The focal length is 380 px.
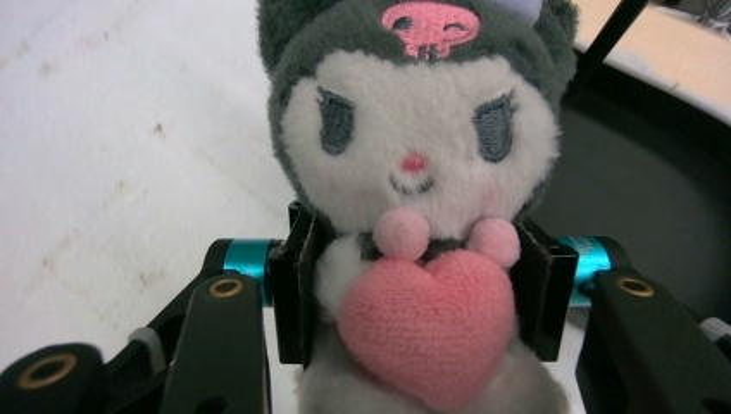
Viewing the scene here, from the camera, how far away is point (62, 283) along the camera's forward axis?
0.817 feet

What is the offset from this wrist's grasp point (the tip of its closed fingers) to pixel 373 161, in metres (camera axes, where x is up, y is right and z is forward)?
(0.013, -0.008, -0.056)

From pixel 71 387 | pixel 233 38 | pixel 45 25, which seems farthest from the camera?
pixel 45 25

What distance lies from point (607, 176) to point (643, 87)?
6.1cm

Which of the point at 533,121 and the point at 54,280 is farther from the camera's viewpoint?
the point at 54,280

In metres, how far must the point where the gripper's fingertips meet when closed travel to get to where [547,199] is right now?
0.17

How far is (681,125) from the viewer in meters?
0.24

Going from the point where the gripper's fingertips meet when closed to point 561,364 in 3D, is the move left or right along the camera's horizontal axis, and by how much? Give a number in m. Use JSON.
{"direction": "right", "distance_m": 0.103}

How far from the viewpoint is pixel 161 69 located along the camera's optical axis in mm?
305

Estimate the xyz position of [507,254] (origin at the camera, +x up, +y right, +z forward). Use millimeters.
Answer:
(-7, 22, 58)

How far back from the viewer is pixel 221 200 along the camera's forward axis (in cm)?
26.2

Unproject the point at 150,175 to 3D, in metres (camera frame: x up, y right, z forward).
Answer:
(0.023, -0.156, 0.273)

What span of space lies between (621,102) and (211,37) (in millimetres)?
320

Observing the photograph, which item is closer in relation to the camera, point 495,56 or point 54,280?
point 495,56

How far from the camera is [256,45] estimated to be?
1.006 ft

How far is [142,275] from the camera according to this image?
9.74 inches

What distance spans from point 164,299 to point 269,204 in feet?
0.30

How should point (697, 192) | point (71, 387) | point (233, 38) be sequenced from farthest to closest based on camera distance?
point (233, 38)
point (697, 192)
point (71, 387)

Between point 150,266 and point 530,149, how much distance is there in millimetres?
260

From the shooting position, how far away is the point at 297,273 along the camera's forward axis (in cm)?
6.8

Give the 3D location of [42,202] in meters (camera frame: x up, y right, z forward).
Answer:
(0.003, -0.235, 0.271)

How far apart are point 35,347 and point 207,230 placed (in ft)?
0.42

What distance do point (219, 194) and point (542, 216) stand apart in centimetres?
21.8

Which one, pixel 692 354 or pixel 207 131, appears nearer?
pixel 692 354

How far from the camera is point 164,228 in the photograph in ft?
0.84

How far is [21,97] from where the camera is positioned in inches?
12.03

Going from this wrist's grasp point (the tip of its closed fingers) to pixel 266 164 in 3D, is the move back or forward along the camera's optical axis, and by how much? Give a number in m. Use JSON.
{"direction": "forward", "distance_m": 0.156}
